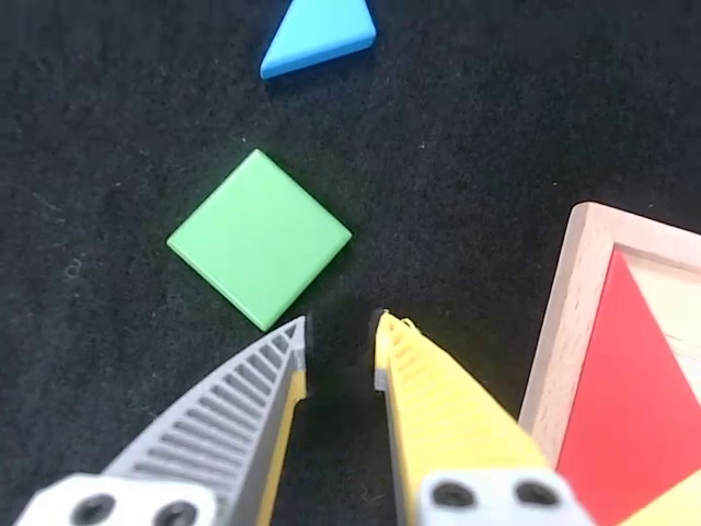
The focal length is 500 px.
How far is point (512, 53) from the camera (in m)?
0.152
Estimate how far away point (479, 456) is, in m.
0.084
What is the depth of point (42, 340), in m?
0.132
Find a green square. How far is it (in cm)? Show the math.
Position in the image: (259, 238)
Edges: (210, 194), (308, 283)
Apparent span = √((308 − 210)² + (283 − 194)²) = 132 px
Physical span ≈ 3.5 cm
Distance = focal length × physical span ÷ apparent span = 500 × 3.5 ÷ 132 = 13.3 cm
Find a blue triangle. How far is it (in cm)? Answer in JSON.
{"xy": [320, 30], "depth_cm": 13.8}
